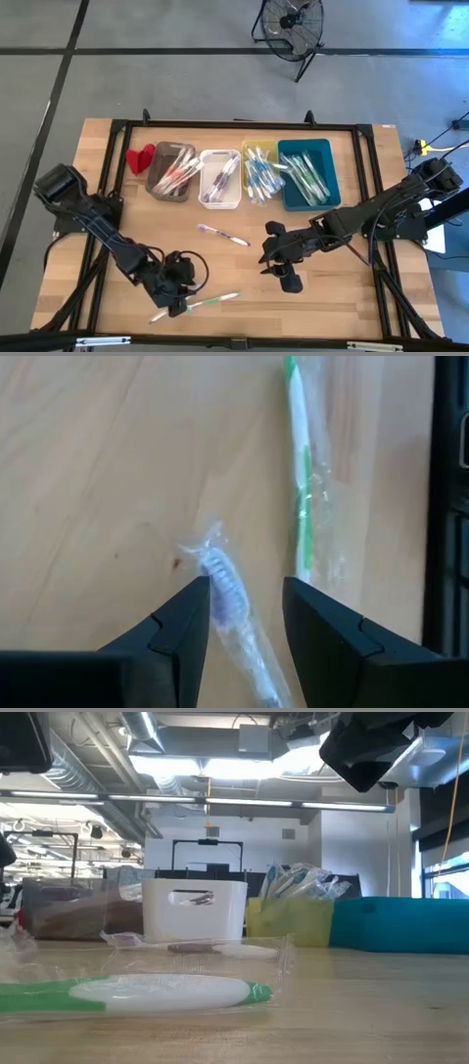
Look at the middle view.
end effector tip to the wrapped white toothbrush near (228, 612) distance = 3 cm
